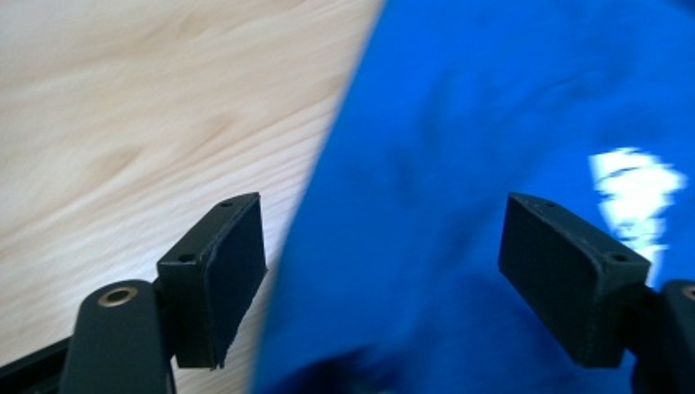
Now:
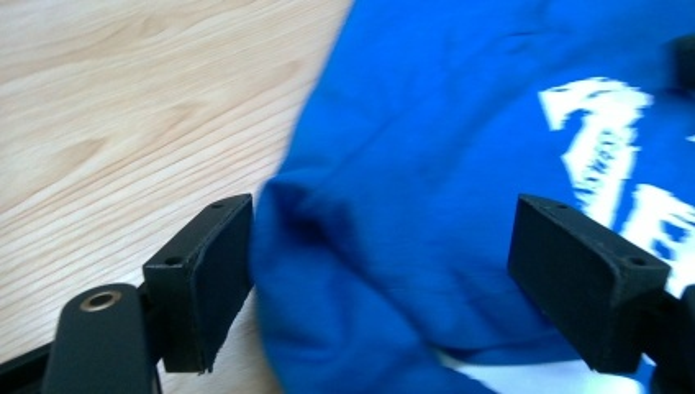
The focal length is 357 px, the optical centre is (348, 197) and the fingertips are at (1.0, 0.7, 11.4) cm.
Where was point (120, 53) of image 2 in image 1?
[158, 55]
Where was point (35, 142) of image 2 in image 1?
[69, 148]
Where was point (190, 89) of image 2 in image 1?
[228, 100]
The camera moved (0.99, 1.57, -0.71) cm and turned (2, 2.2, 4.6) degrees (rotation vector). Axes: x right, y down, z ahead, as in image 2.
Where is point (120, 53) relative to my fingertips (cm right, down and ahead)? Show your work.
Match in image 1: (158, 55)
Lens distortion: small
Corrected for the turn = (158, 55) rotated by (-2, -2.2, -4.6) degrees = (132, 83)
Shift in y = 83 - 53 = 30 px
Pixels from centre = 83 - 197 = -114 px
Depth = (focal length · move down - pixels from centre · move ahead) / shift = (357 · 1.57 - (-114) · (-0.71)) / 30 = (560.49 - 80.94) / 30 = 479.55 / 30 = 16.0 cm
Right of the camera = (x - centre x) · depth / focal length = (120 - 348) · 16.0 / 357 = -10.2 cm
Down from the camera = (y - centre y) · depth / focal length = (53 - 197) · 16.0 / 357 = -6.5 cm
Offset = (right, down, depth) - fingertips = (-10.2, -6.5, 16.0) - (1.0, 0.7, 11.4) = (-11.2, -7.2, 4.6) cm
If I closed now, would that point be between the fingertips? no
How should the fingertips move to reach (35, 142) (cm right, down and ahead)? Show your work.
Match in image 1: (69, 148)
Lens distortion: small
Corrected for the turn = (69, 148) rotated by (-2, -2.2, -4.6) degrees = (45, 183)
Shift in y = 183 - 142 = 41 px
Pixels from centre = 183 - 197 = -14 px
Depth = (focal length · move down - pixels from centre · move ahead) / shift = (357 · 1.57 - (-14) · (-0.71)) / 41 = (560.49 - 9.94) / 41 = 550.55 / 41 = 13.4 cm
Right of the camera ≈ -11.9 cm
Down from the camera ≈ -2.1 cm
Offset = (right, down, depth) - fingertips = (-11.9, -2.1, 13.4) - (1.0, 0.7, 11.4) = (-12.9, -2.8, 2.0) cm
If I closed now, would that point be between the fingertips? no
